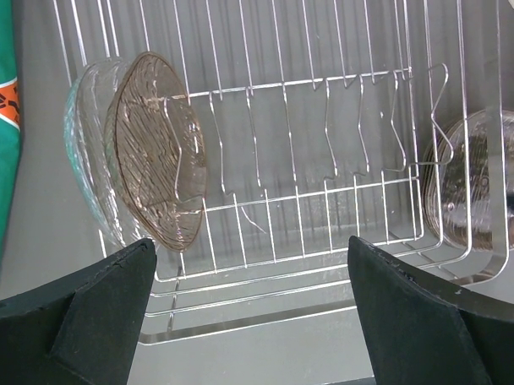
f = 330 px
* **the dish rack at (321, 100) horizontal side vs hand:** Right
* **the dish rack at (321, 100) approach depth from the jaw tips:** 22.3 cm
